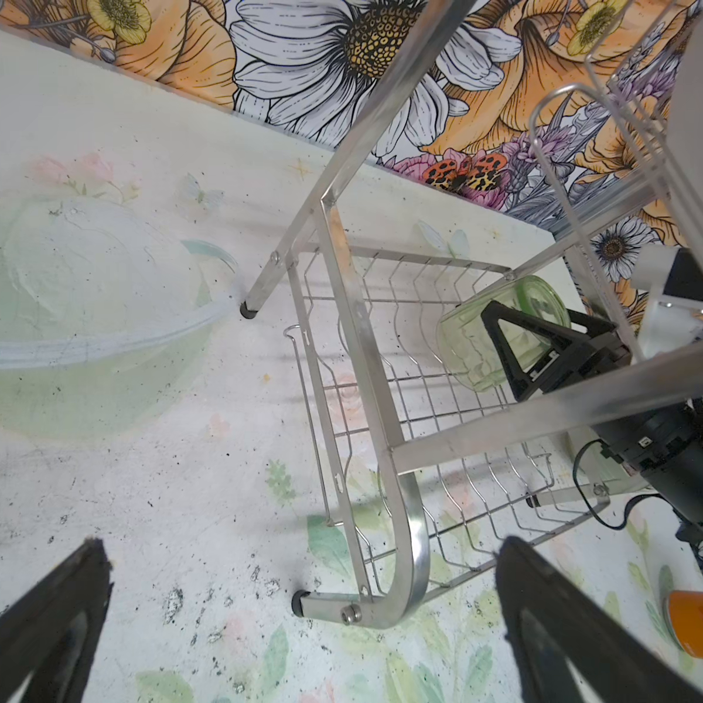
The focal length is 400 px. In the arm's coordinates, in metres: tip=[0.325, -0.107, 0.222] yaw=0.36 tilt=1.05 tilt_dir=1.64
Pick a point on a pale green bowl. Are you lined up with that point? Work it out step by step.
Pale green bowl: at (498, 340)
Spot straight below the gripper: (154, 576)
Offset right in the picture ≈ 0.237 m
Offset up in the picture ≈ 0.162 m
Picture right, in the arm's axes = (cos(yaw), sin(yaw)) = (cos(0.36), sin(0.36)) = (0.936, 0.352)
Picture up, in the arm's axes = (-sin(yaw), cos(yaw)) = (-0.352, 0.936)
Move = offset right · picture right + offset up · picture up = 0.237 · (0.936, 0.352) + 0.162 · (-0.352, 0.936) = (0.165, 0.235) m
Target = tip + move = (0.325, -0.107) + (0.165, 0.235) = (0.490, 0.128) m
Distance to move = √(0.165² + 0.235²) = 0.287 m
Lined up (within 0.02 m)? 0.287 ≥ 0.02, so no
